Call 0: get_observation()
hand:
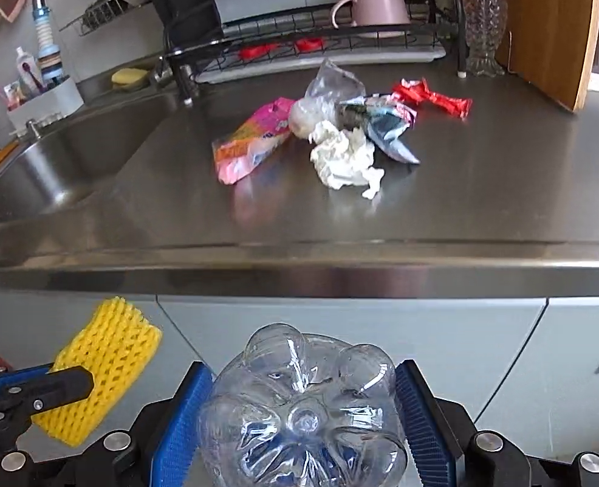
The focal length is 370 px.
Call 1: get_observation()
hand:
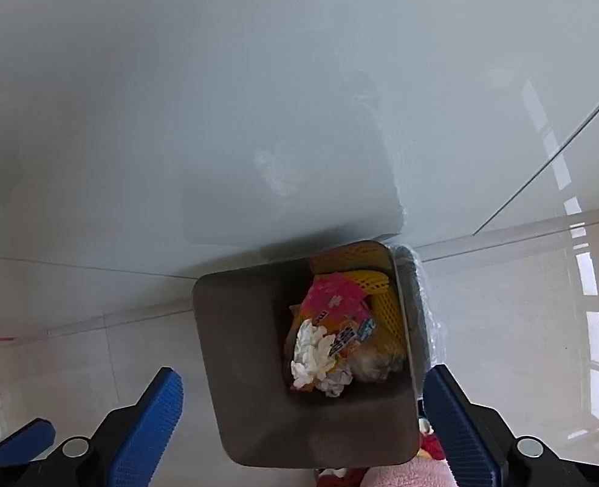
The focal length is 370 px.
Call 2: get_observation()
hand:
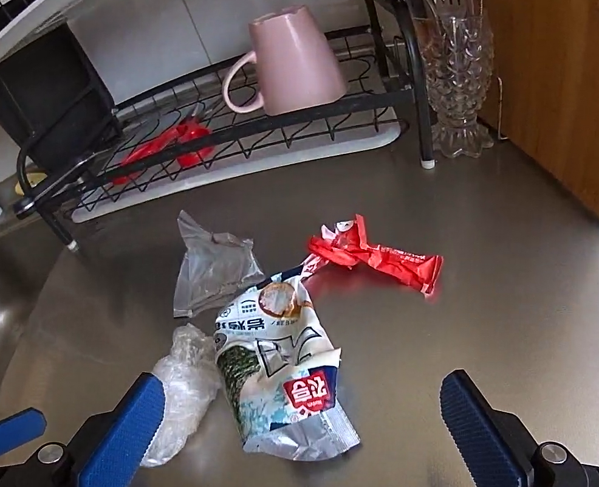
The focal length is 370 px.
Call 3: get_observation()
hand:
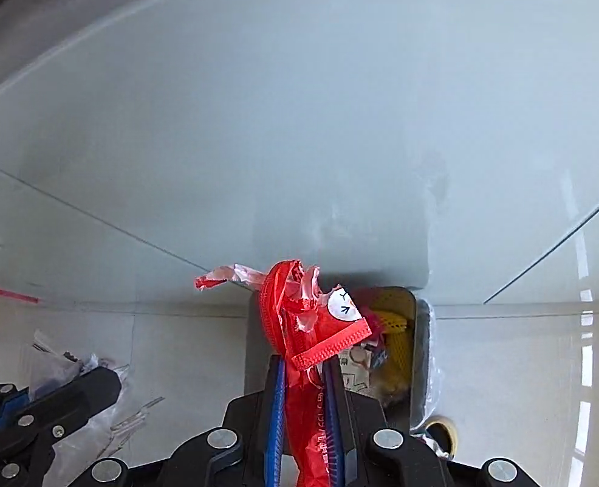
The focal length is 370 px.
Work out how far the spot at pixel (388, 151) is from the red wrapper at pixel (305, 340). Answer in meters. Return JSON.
{"value_m": 0.099}
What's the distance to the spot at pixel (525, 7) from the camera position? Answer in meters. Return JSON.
{"value_m": 0.078}
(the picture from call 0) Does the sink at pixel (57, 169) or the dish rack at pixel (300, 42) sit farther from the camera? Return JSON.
{"value": "sink"}
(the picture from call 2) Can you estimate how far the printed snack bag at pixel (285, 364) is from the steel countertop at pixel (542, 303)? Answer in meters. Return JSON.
{"value_m": 0.159}
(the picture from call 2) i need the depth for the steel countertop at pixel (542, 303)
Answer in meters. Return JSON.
{"value_m": 0.192}
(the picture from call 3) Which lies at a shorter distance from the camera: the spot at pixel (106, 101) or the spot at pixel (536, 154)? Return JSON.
{"value": "spot at pixel (106, 101)"}
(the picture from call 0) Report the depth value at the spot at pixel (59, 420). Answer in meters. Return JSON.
{"value_m": 0.160}
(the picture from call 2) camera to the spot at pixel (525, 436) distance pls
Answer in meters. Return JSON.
{"value_m": 0.070}
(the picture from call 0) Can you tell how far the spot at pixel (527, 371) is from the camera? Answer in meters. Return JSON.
{"value_m": 0.355}
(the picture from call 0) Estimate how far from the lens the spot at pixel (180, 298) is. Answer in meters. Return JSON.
{"value_m": 0.348}
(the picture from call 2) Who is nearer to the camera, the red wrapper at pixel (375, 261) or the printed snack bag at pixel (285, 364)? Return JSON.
{"value": "printed snack bag"}
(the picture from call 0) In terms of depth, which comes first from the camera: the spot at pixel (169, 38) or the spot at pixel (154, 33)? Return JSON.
{"value": "spot at pixel (169, 38)"}
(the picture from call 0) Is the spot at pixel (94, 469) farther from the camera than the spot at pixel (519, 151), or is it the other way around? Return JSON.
{"value": "spot at pixel (519, 151)"}
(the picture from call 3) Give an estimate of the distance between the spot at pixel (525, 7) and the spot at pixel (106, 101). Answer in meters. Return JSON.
{"value_m": 0.154}
